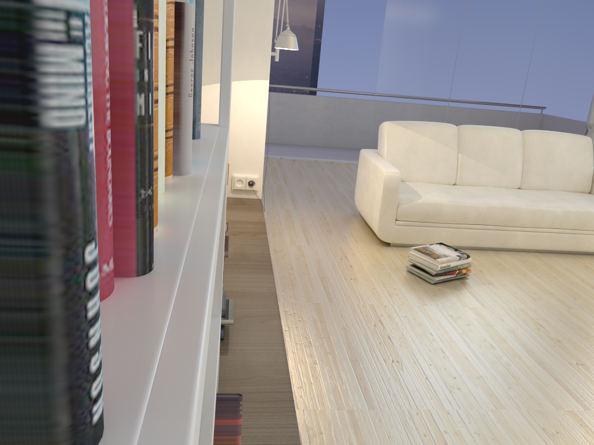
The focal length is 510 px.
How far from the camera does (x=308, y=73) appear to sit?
1323 cm

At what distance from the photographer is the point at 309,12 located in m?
12.7

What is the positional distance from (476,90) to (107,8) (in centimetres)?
704

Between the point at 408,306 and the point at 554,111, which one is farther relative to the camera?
the point at 554,111

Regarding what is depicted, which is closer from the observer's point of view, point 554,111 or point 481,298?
point 481,298

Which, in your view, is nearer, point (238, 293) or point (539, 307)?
point (238, 293)

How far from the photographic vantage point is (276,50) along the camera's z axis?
156 inches

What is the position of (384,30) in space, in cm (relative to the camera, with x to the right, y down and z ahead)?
(108, -236, 634)

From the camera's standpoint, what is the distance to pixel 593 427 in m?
1.98

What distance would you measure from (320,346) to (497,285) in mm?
1470

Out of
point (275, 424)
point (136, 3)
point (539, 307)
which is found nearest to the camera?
point (136, 3)

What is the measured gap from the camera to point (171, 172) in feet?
2.05

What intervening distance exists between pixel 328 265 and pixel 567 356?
56.6 inches

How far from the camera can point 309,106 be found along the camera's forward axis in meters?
7.61

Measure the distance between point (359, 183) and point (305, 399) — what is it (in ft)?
8.43

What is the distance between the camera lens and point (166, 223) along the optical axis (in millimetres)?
473

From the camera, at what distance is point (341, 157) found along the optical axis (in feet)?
23.1

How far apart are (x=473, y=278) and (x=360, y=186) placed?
4.24ft

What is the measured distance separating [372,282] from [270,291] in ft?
2.80

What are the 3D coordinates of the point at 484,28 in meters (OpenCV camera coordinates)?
(2.35, -2.44, 6.46)

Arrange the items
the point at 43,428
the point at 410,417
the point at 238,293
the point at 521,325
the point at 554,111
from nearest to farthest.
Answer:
1. the point at 43,428
2. the point at 410,417
3. the point at 238,293
4. the point at 521,325
5. the point at 554,111

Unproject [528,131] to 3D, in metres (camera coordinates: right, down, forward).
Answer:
(1.96, -0.78, 4.37)

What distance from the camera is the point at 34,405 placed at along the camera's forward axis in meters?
0.18
